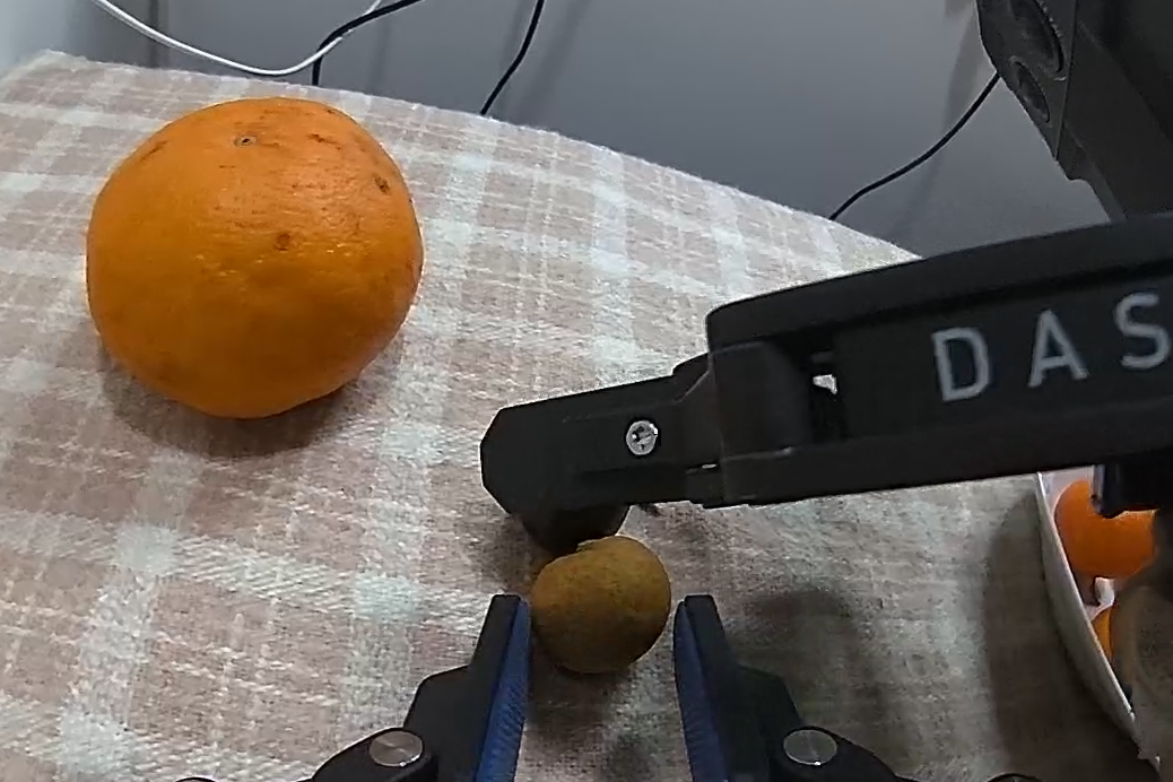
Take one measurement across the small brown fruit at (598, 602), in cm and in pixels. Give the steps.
True size: about 2.3 cm
Endpoints: (571, 553), (632, 663)
Apparent size = sqrt((632 - 571)^2 + (663 - 553)^2) = 126 px
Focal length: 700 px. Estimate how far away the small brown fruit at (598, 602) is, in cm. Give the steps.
Distance = focal length * true size / apparent size = 700 * 2.3 / 126 = 12.8 cm
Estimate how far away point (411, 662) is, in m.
0.12
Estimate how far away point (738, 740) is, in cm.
8.0
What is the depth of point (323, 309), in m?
0.11
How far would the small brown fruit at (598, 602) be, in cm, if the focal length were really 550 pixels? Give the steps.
Distance = focal length * true size / apparent size = 550 * 2.3 / 126 = 10.0 cm
